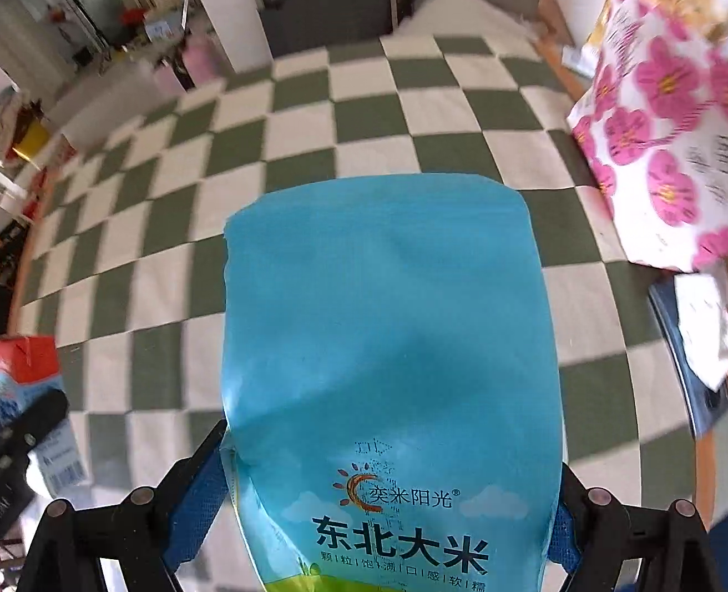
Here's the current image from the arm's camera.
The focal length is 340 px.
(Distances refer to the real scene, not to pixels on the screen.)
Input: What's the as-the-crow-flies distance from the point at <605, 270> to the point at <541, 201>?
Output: approx. 87mm
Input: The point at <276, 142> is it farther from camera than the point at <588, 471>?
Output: yes
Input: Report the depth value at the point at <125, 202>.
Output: approx. 344mm
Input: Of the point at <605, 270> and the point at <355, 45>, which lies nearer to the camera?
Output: the point at <605, 270>
